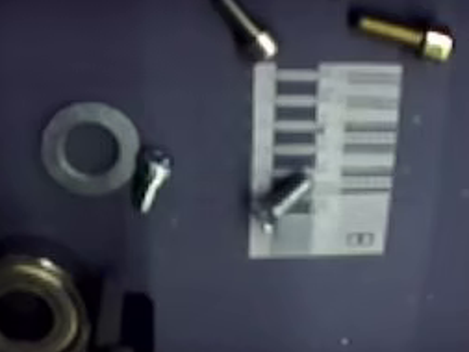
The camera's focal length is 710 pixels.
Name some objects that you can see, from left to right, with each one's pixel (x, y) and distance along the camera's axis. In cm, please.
metal washer: [52, 147], 16.5 cm
silver screw: [154, 165], 16.3 cm
silver screw: [277, 202], 16.8 cm
brass screw: [436, 45], 14.7 cm

